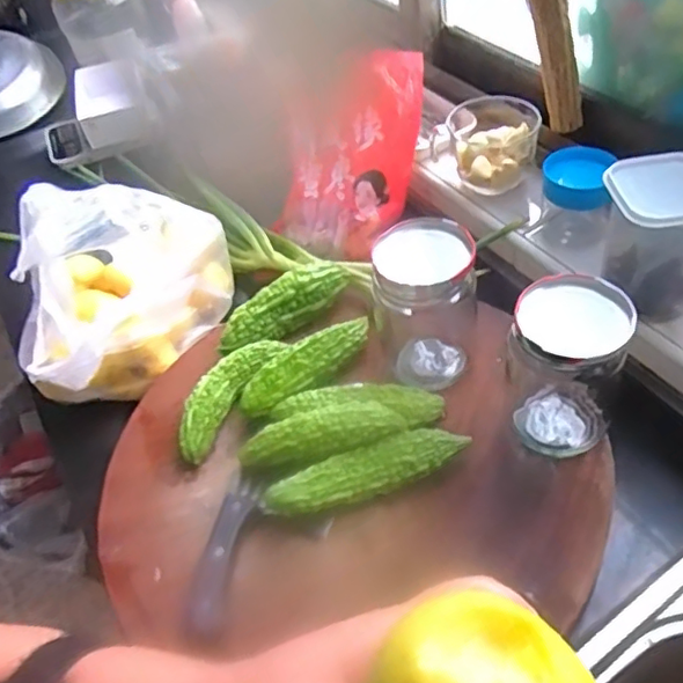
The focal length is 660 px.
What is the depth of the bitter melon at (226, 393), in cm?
62.2
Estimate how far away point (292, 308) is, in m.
0.657
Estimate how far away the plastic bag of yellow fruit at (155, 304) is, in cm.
73.4
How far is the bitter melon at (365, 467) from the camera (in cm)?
54.7
